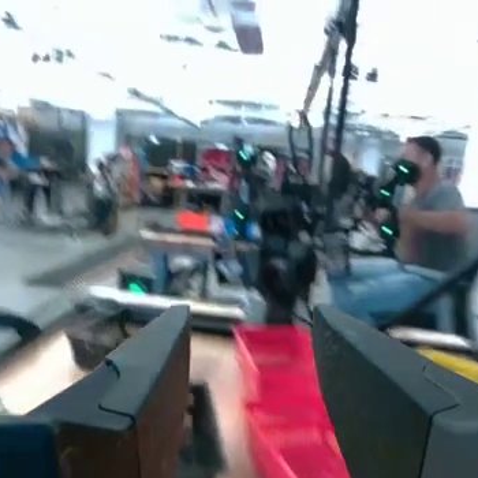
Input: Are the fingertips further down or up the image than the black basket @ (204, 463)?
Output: up
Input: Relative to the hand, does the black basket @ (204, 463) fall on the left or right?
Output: left
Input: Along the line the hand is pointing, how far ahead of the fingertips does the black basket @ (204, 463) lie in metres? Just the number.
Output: 0.216
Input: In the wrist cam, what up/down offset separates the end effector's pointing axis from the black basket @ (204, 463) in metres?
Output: down: 0.266
